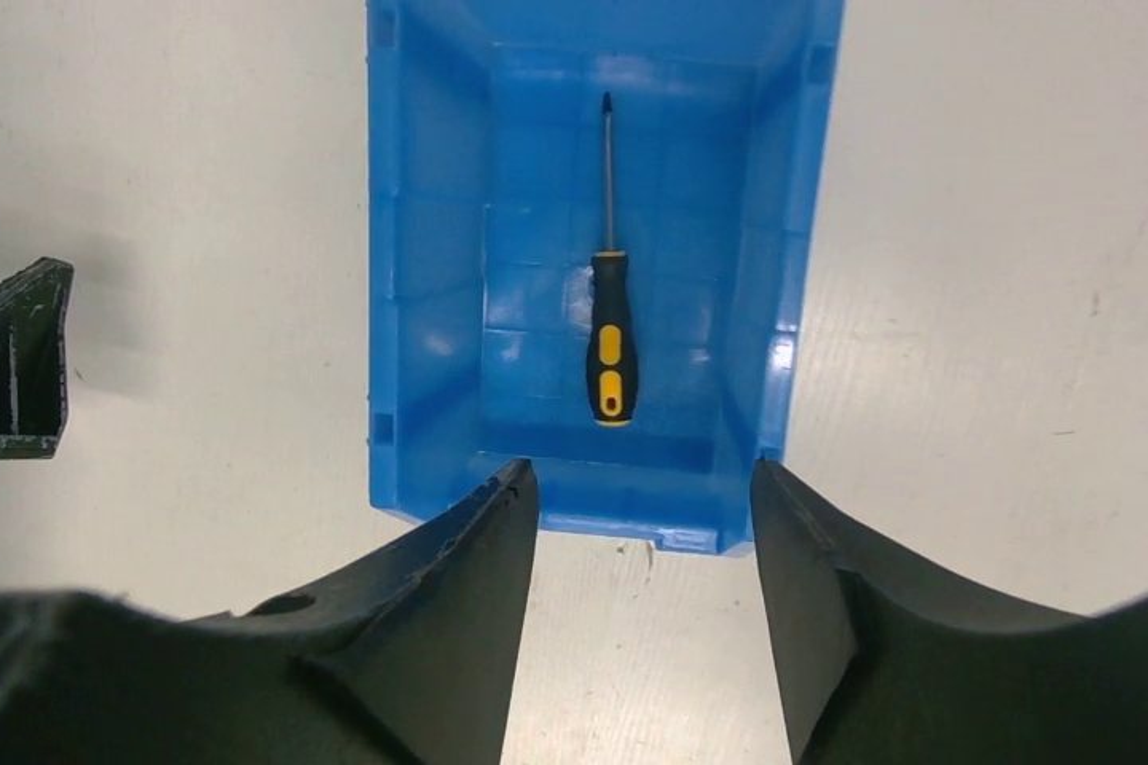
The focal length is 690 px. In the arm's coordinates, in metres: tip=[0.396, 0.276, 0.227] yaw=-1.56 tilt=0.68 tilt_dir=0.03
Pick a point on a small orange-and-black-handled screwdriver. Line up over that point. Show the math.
Small orange-and-black-handled screwdriver: pixel (609, 329)
Spot straight below the gripper: (655, 344)
Error right in the picture: about -0.021 m
Error up in the picture: about 0.010 m
Picture right, in the arm's axes = (cos(yaw), sin(yaw)) = (cos(-1.56), sin(-1.56)) = (0.011, -1.000)
Picture up, in the arm's axes = (-sin(yaw), cos(yaw)) = (1.000, 0.011)
Move = error right * picture right + error up * picture up = -0.021 * (0.011, -1.000) + 0.010 * (1.000, 0.011) = (0.010, 0.021) m
New position = tip + move = (0.396, 0.276) + (0.010, 0.021) = (0.406, 0.297) m
Length of the move = sqrt(0.010^2 + 0.021^2) = 0.023 m
Lined up to begin with (within 0.02 m)? 0.023 >= 0.02, so no
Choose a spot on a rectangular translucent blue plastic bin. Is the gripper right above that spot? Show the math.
Rectangular translucent blue plastic bin: pixel (394, 287)
Spot straight below the gripper: (655, 344)
Error right in the picture: about -0.090 m
Error up in the picture: about 0.035 m
Picture right, in the arm's axes = (cos(yaw), sin(yaw)) = (cos(-1.56), sin(-1.56)) = (0.011, -1.000)
Picture up, in the arm's axes = (-sin(yaw), cos(yaw)) = (1.000, 0.011)
Move = error right * picture right + error up * picture up = -0.090 * (0.011, -1.000) + 0.035 * (1.000, 0.011) = (0.034, 0.090) m
New position = tip + move = (0.396, 0.276) + (0.034, 0.090) = (0.430, 0.366) m
Length of the move = sqrt(0.034^2 + 0.090^2) = 0.096 m
Lined up (within 0.02 m)? 0.096 >= 0.02, so no
